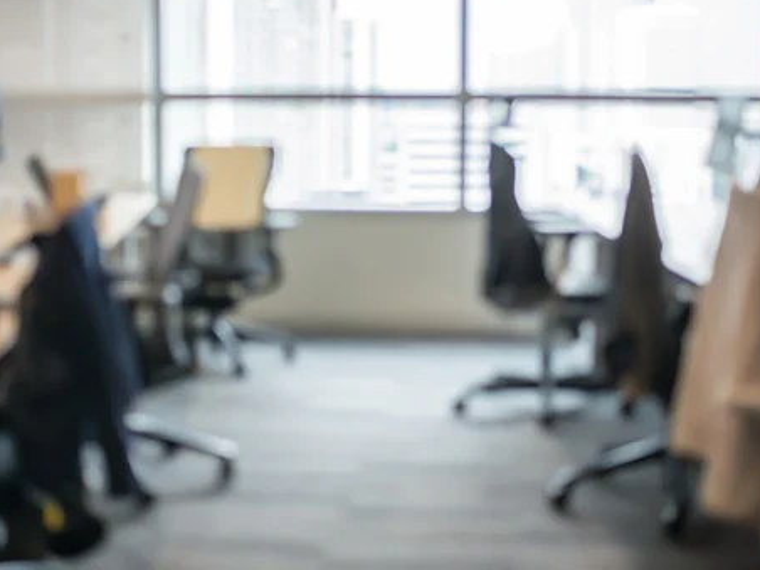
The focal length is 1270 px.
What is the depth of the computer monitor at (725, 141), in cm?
525.0
